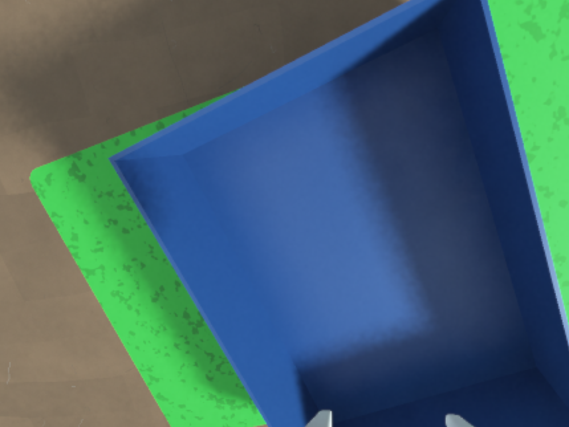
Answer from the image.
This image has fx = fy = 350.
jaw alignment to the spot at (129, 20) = left by 15 cm; up by 16 cm
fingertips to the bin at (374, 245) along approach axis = 15 cm
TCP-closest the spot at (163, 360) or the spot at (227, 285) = the spot at (227, 285)
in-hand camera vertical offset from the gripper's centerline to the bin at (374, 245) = up by 2 cm
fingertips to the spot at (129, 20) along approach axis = 16 cm
